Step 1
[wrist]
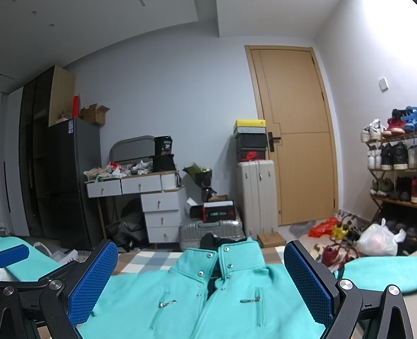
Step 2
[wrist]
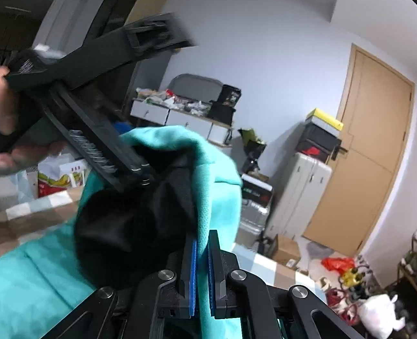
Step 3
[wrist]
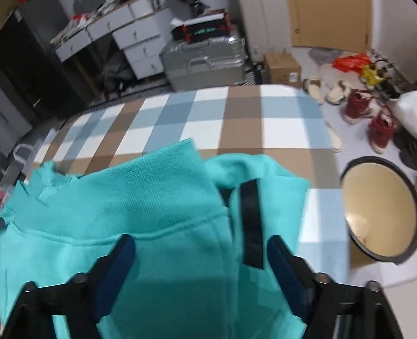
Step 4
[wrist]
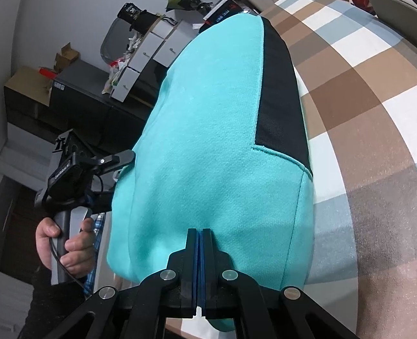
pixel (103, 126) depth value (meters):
1.92
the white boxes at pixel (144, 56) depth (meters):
1.36
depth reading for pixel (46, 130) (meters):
2.01
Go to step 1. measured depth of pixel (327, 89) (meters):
2.00
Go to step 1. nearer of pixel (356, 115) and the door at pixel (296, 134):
pixel (356, 115)
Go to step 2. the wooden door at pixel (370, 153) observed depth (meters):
1.50
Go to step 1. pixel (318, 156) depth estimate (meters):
2.02
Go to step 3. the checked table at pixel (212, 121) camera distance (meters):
0.30
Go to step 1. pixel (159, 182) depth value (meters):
1.63
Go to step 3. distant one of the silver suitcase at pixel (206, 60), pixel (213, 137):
silver suitcase at pixel (206, 60)
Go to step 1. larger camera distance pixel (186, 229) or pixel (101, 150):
pixel (101, 150)
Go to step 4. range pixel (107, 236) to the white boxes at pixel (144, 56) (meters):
1.45
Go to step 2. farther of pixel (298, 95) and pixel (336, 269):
pixel (298, 95)
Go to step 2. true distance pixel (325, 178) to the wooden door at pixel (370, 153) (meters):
0.89
